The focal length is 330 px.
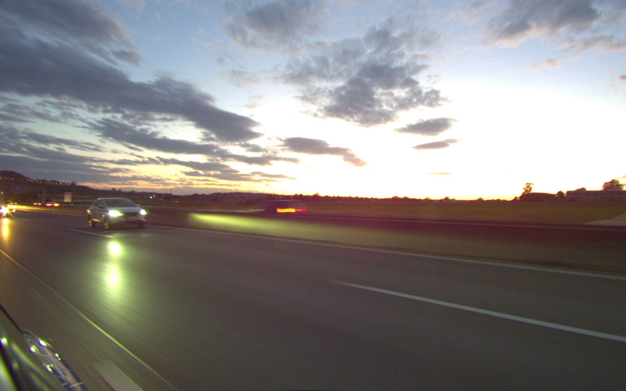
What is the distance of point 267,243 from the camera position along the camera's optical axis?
36.1 feet

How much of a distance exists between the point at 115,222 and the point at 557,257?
2023 cm

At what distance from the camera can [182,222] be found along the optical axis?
58.9ft

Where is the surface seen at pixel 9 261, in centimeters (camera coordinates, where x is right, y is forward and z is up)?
(-757, 824, -164)

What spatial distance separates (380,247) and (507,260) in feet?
10.8

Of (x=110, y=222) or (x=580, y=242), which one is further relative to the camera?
(x=110, y=222)

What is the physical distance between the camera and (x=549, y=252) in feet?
23.4

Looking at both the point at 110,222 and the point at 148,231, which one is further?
the point at 110,222

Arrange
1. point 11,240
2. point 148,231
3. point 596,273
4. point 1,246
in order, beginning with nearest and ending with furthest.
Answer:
point 596,273, point 1,246, point 11,240, point 148,231

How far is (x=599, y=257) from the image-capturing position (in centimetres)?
662

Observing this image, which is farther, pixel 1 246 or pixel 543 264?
pixel 1 246

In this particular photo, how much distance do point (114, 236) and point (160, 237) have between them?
250 cm

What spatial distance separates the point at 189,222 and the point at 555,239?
15671 millimetres

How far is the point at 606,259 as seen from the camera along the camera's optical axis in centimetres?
652

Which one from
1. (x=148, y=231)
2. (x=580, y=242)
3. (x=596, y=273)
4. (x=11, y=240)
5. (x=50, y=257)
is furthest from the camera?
(x=148, y=231)

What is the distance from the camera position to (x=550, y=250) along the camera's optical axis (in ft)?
23.5

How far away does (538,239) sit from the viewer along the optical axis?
7.35 meters

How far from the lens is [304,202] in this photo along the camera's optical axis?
30.1 metres

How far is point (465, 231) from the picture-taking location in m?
8.37

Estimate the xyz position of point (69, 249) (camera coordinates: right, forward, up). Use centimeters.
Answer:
(-755, 1028, -169)

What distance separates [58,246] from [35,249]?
2.05 feet

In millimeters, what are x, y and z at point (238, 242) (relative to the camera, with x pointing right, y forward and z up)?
(-2404, 11185, -1618)

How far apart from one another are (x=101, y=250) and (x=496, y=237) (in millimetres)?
11022
